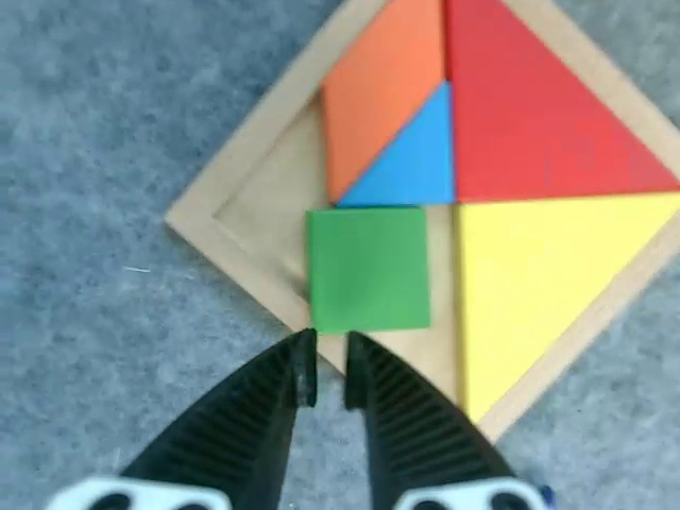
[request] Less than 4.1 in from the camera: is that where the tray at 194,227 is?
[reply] No
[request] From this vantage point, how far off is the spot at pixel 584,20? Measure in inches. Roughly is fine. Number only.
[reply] 6
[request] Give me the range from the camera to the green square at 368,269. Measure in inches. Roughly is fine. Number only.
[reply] 6
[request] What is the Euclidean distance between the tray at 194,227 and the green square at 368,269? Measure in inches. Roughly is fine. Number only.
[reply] 2
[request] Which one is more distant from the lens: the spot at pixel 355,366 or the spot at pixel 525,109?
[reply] spot at pixel 525,109
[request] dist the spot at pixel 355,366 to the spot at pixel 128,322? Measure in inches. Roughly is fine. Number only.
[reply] 3
